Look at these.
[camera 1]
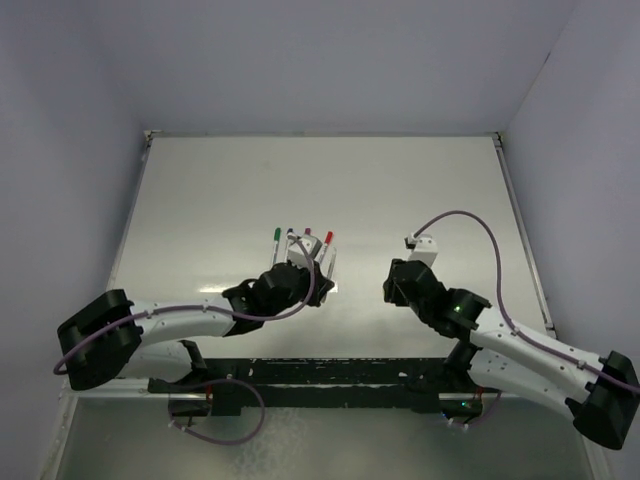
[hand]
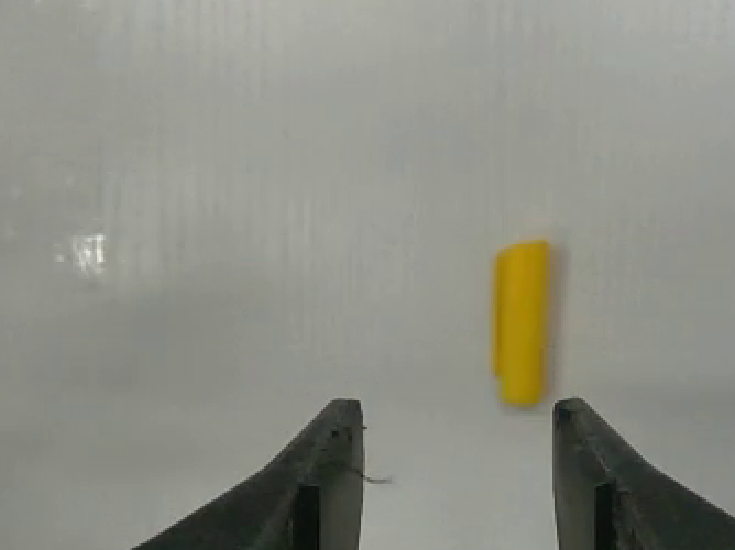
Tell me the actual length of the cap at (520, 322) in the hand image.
0.041 metres
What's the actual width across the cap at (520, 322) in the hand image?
0.015 metres
